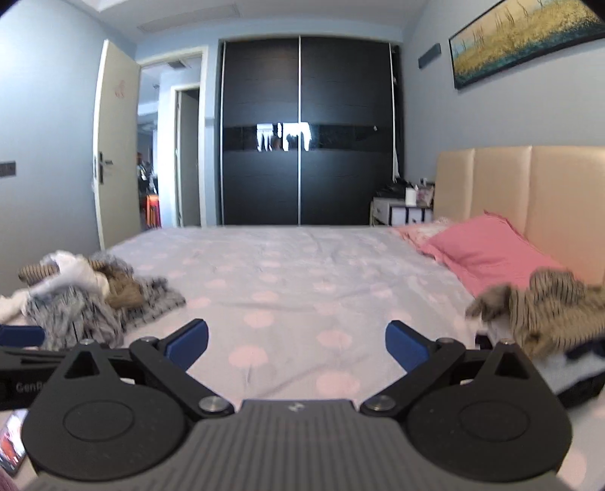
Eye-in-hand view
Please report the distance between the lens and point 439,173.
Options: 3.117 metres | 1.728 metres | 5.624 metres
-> 1.728 metres
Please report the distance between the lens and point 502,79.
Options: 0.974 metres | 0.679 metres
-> 0.974 metres
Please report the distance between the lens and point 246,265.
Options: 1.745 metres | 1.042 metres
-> 1.042 metres
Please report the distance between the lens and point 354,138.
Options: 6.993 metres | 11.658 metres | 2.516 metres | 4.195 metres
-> 2.516 metres
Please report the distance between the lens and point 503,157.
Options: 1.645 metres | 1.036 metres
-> 1.036 metres
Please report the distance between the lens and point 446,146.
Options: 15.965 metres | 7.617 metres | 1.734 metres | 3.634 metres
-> 1.734 metres
